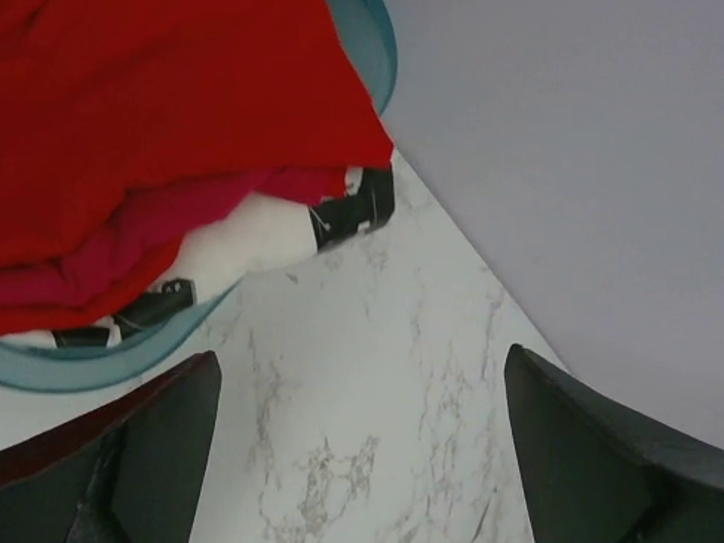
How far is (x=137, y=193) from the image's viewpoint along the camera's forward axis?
0.858 feet

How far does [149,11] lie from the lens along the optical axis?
0.291m

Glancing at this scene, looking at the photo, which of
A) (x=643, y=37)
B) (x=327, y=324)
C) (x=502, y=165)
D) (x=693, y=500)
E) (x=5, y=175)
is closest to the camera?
(x=693, y=500)

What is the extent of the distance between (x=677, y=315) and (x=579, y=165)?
0.177 metres

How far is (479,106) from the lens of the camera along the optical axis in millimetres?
467

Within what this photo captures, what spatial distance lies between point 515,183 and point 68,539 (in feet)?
1.569

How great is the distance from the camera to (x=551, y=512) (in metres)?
0.111

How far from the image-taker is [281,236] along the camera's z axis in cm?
31.5

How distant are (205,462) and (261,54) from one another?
0.767 feet

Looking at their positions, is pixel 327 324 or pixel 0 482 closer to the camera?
pixel 0 482

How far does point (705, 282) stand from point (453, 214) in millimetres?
228

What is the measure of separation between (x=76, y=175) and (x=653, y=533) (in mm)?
256

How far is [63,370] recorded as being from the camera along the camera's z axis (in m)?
0.275

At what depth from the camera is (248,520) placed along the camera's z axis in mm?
399

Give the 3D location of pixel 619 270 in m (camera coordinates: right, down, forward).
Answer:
(0.230, -0.001, 0.516)

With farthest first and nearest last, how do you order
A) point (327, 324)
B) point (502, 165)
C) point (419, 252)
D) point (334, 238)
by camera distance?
point (419, 252) → point (502, 165) → point (327, 324) → point (334, 238)

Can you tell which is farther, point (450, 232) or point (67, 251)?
point (450, 232)

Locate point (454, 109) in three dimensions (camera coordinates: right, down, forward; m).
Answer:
(0.076, -0.133, 0.482)

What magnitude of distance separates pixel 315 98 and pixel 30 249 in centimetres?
15.3

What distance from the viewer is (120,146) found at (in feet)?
0.861

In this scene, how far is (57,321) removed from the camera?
26.3 centimetres

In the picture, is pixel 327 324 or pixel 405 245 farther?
pixel 405 245

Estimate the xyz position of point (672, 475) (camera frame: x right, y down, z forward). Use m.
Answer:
(0.039, 0.026, 0.072)
